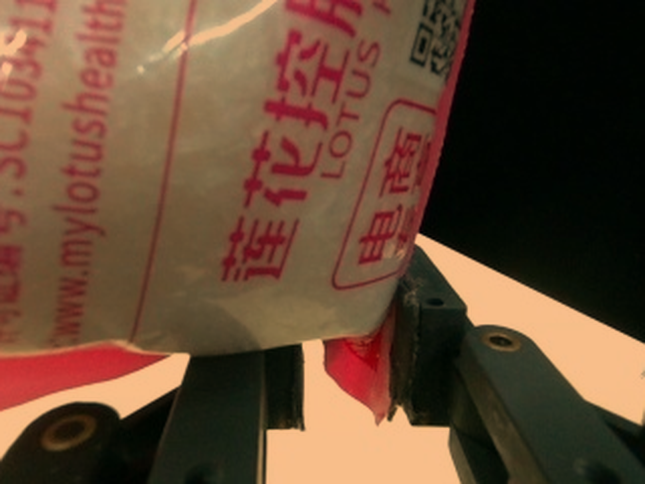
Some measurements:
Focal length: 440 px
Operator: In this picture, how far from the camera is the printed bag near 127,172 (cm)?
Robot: ~4.7 cm
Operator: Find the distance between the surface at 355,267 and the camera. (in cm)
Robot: ~6.7 cm
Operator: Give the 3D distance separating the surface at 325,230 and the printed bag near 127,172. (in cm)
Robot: ~2.7 cm
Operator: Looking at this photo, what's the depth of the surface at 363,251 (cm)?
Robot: ~6.6 cm
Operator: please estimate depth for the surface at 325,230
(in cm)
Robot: ~6.1 cm
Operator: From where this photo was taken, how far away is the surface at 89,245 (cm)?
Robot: ~4.9 cm
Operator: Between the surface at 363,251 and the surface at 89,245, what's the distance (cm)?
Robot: ~3.7 cm
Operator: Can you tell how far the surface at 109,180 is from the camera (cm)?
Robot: ~4.7 cm
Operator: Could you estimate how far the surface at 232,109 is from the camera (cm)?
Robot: ~4.8 cm
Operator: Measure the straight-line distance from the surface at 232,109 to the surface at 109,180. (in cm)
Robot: ~1.6 cm
